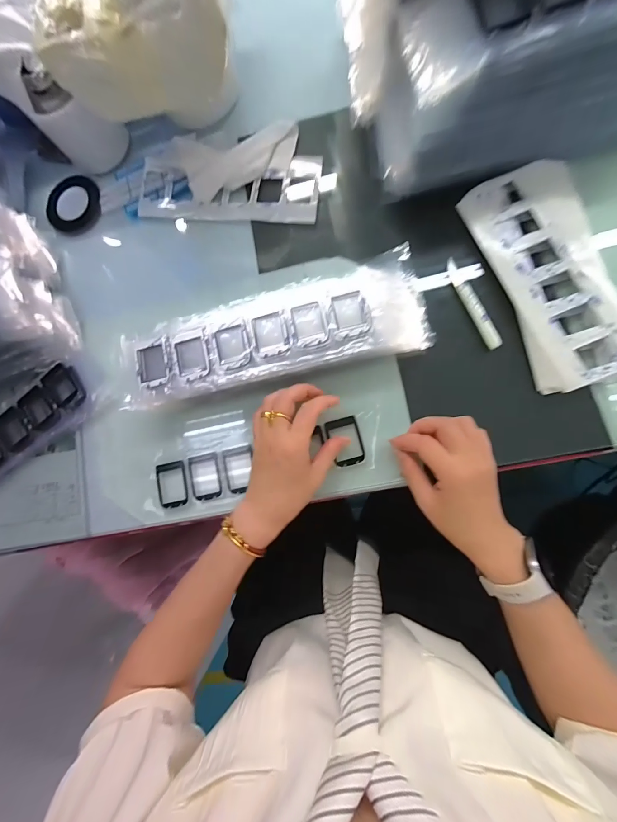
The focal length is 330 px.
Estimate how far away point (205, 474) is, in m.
0.369
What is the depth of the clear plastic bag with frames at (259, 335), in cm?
35.2
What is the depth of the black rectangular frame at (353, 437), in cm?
35.7
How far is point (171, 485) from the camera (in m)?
0.372
